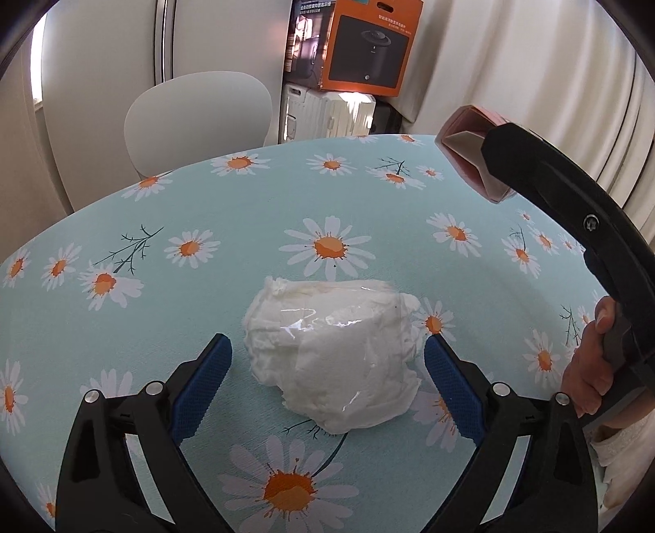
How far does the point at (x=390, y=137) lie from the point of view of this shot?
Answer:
approximately 38.8 centimeters
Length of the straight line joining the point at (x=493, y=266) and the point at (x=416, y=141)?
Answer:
approximately 30.4 centimeters
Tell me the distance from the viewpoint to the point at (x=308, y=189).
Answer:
approximately 23.4 centimeters
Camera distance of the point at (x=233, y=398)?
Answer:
approximately 10.8 centimeters
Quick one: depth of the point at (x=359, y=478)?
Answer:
approximately 8.9 centimeters
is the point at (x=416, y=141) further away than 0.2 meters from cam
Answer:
yes
